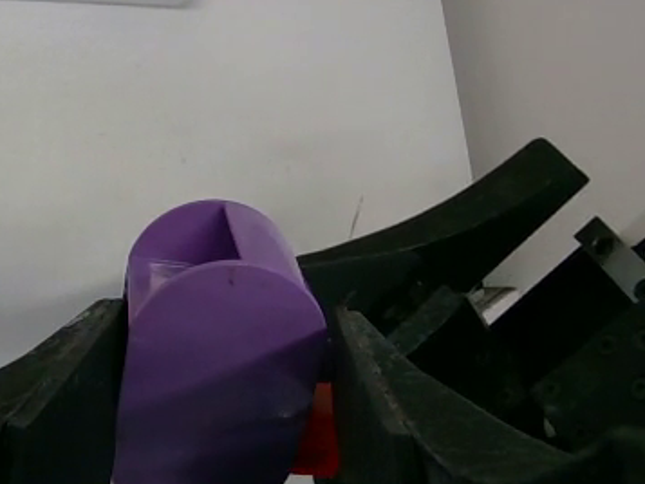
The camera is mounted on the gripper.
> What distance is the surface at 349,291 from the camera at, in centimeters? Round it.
21
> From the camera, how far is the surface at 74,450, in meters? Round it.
0.11
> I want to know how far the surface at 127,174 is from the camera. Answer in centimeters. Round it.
39
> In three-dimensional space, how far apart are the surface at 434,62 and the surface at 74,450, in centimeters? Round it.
66
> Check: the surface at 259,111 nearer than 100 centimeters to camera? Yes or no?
Yes.
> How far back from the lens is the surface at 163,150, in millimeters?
414
